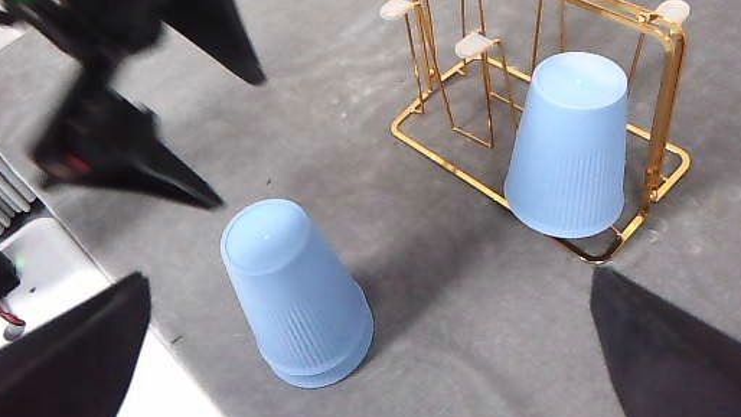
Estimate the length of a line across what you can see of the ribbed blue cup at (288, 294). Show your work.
True size ≈ 7.2 cm
Endpoints: (244, 313), (346, 271)
Size in the image = sqrt((346 - 244)^2 + (313 - 271)^2) = 110 px
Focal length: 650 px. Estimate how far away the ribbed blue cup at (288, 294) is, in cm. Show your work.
Depth = focal length * true size / size in the image = 650 * 7.2 / 110 = 42.5 cm
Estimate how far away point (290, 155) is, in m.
0.619
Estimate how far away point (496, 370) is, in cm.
43.9
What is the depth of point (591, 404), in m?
0.412
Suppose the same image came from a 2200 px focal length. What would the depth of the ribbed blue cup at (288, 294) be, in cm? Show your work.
Depth = focal length * true size / size in the image = 2200 * 7.2 / 110 = 144.0 cm
